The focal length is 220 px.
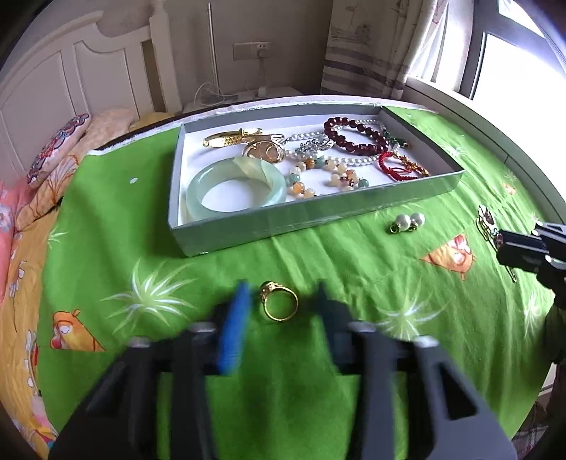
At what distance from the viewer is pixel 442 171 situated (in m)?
0.20

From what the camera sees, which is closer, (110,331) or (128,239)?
(110,331)

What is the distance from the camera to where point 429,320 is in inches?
4.44

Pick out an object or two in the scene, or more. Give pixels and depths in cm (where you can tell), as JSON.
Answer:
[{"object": "gold ring", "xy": [278, 300]}, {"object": "green bedsheet", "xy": [106, 219], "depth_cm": 15.6}, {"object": "pale green bangle", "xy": [235, 189]}, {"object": "grey tray", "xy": [304, 218], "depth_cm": 14.7}, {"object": "dark red bead bracelet", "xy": [356, 136]}]

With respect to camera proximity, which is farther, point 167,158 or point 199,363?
point 167,158

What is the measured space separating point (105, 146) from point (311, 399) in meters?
0.44

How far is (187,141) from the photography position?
0.22 metres

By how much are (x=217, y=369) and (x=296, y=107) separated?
28.1 cm

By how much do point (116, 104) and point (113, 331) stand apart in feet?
3.33

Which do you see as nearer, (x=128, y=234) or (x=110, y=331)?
(x=110, y=331)

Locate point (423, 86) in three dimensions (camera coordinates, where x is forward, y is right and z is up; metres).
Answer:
(0.432, 0.422, 0.436)

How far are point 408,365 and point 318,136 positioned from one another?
0.24 m

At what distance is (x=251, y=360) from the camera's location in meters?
0.10

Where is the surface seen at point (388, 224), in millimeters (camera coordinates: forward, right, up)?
(163, 87, 7)

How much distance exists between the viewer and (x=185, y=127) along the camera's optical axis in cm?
21.8

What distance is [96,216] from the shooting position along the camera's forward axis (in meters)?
0.16

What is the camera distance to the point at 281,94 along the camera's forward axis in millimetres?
783

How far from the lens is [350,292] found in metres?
0.13
